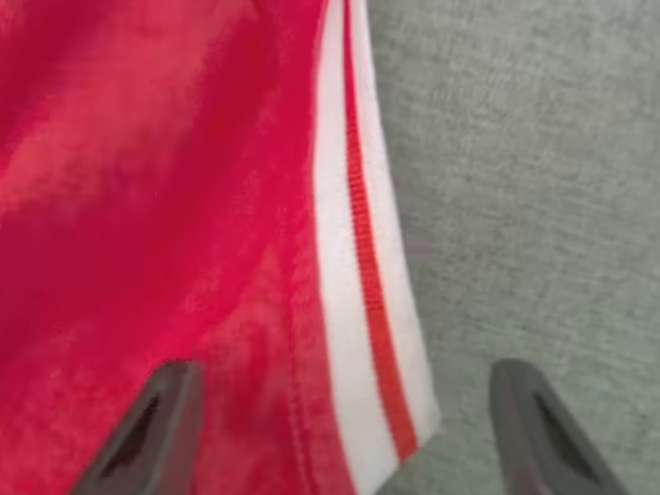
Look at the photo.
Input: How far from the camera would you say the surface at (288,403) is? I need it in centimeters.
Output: It's roughly 12.0 cm from the lens.
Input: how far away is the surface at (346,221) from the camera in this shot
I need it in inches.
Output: The surface at (346,221) sits about 4.8 in away.
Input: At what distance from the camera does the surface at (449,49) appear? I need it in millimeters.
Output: 137 mm.
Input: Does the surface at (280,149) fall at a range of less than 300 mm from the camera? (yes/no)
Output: Yes.
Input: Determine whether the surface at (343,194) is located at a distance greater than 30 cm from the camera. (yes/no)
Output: No.
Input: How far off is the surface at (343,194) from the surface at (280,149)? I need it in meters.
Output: About 0.017 m apart.
